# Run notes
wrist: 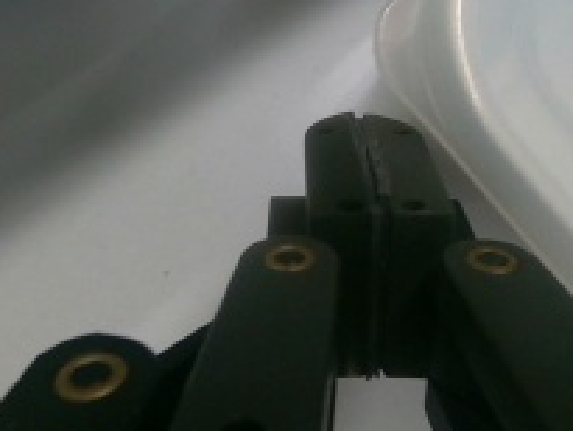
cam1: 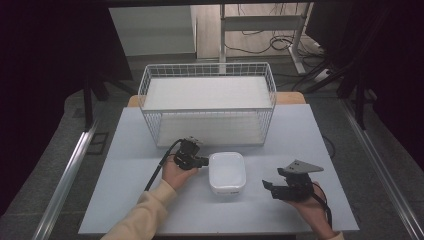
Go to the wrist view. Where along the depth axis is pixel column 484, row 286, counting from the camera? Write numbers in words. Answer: three inches
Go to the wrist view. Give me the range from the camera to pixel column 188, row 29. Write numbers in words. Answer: six inches
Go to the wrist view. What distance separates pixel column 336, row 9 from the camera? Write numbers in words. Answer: six inches
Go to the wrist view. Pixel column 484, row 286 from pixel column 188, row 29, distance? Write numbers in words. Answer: four inches
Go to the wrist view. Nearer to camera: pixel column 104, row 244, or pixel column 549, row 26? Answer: pixel column 104, row 244
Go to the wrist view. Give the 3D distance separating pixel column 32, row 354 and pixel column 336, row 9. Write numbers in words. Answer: four inches
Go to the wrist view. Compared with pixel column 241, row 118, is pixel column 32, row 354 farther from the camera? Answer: nope
